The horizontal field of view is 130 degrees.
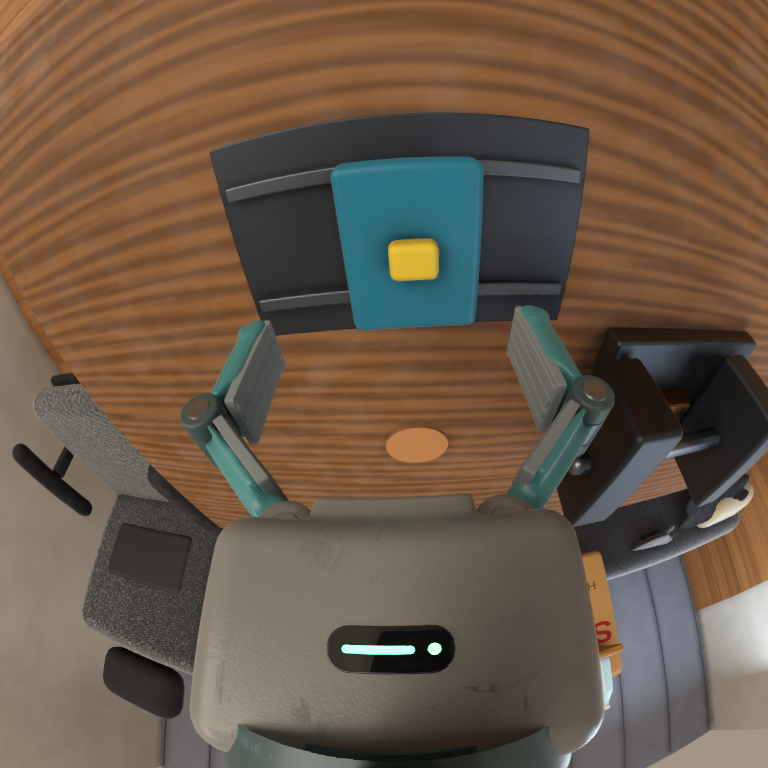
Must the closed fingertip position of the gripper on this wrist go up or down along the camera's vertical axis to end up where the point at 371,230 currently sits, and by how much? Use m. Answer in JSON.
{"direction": "up", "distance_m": 0.073}

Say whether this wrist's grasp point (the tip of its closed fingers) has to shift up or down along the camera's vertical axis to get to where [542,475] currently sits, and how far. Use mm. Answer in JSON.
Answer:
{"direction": "down", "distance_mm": 43}

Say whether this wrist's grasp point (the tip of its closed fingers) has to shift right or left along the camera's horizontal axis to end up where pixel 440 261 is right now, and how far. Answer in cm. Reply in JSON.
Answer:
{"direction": "right", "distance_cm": 3.2}

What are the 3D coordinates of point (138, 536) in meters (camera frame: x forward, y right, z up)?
(0.986, -0.961, -0.597)

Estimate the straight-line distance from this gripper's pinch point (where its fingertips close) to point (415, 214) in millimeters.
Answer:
95

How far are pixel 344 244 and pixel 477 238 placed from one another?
0.083m

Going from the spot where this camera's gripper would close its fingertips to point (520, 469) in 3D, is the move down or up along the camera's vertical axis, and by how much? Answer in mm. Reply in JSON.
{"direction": "down", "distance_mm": 41}

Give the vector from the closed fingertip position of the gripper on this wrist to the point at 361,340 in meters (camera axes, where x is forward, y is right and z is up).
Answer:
(0.177, -0.025, 0.020)

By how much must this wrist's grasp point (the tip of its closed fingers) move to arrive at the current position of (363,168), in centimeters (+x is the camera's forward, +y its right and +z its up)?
(2.9, -1.5, 10.1)

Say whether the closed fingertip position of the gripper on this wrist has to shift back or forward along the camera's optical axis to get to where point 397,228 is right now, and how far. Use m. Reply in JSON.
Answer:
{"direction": "forward", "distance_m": 0.055}

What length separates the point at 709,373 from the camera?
292mm

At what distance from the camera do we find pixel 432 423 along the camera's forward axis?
40.0 cm

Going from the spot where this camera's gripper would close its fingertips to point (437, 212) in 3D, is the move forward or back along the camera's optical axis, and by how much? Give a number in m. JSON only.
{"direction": "forward", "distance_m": 0.047}

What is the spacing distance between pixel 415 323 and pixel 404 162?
0.113 m

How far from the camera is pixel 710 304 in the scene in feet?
0.837

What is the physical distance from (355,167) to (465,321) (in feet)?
0.429

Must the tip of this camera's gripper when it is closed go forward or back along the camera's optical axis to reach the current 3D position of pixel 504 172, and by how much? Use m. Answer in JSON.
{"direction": "forward", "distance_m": 0.056}

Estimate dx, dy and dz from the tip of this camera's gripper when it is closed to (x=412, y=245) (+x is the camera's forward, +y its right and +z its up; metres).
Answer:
(0.050, 0.013, 0.060)

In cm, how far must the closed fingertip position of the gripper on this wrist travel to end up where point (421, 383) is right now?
22.1

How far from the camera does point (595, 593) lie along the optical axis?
3.338 ft
